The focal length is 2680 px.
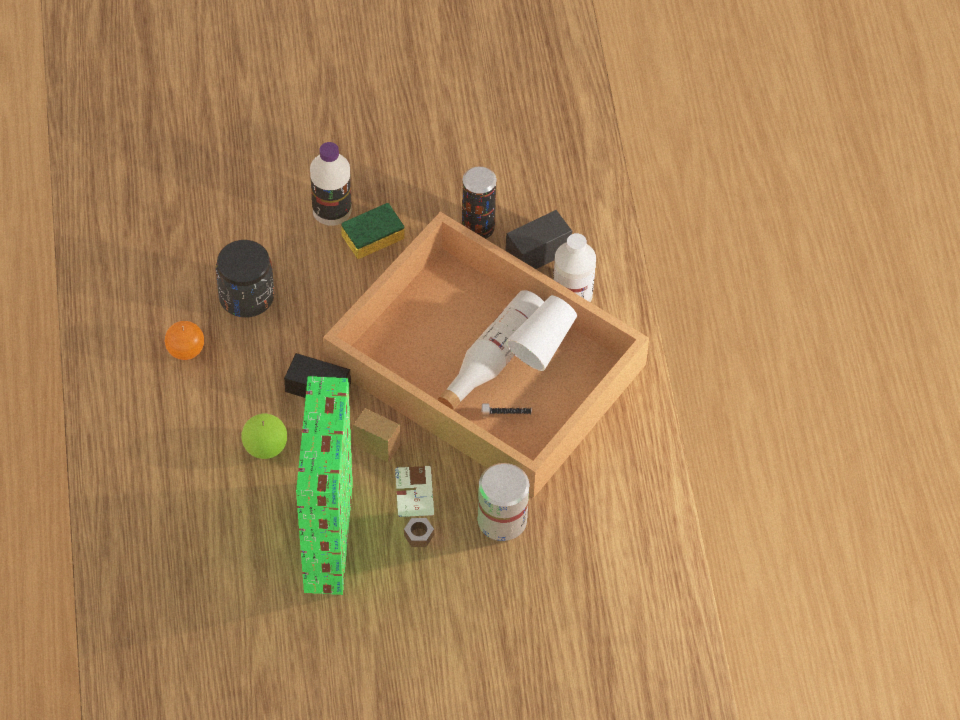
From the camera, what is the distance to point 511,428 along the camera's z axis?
161.41 inches

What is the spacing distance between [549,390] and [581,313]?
13.0cm

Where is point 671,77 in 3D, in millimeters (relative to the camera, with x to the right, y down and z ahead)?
(403, -595, 5638)

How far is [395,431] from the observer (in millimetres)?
4027

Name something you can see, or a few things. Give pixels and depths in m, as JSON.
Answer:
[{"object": "bottle", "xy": [490, 349], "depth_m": 4.108}]

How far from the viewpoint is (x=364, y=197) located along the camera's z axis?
4.34 meters

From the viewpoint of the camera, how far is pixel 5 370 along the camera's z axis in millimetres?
5204

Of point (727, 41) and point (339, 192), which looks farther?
point (727, 41)

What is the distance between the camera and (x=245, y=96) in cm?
445.2

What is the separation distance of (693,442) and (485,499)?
1295 mm

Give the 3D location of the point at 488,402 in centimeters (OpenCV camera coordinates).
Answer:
(1.3, 6.5, 412.5)

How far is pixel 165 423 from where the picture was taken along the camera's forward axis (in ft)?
13.44

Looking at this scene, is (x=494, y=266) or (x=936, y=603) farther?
(x=936, y=603)

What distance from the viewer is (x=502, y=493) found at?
391.2cm

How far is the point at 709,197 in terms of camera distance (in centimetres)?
546.6

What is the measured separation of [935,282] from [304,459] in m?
2.02

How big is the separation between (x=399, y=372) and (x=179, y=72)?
0.71m

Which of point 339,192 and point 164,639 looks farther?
point 339,192
